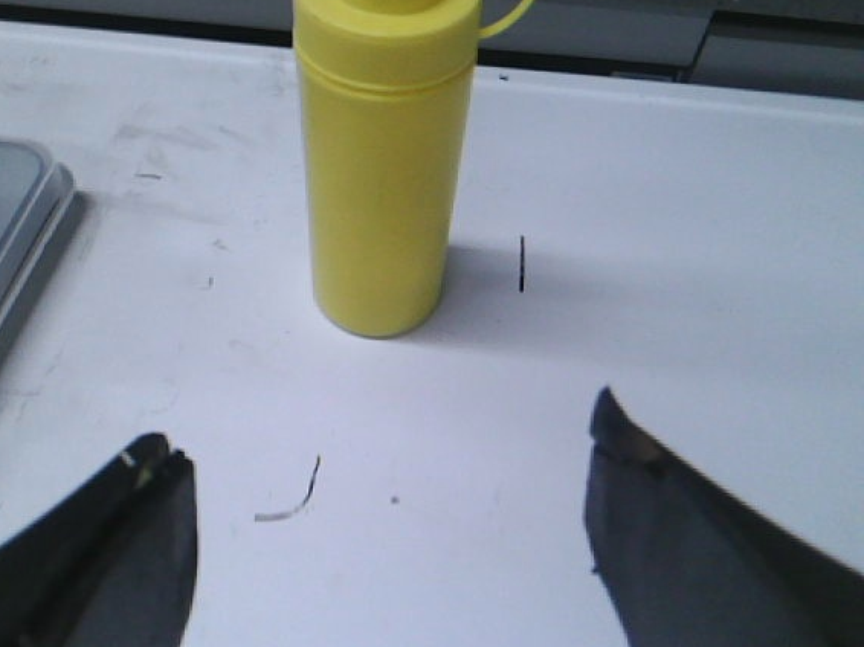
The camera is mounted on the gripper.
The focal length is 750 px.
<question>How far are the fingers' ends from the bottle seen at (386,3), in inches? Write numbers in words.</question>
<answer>six inches</answer>
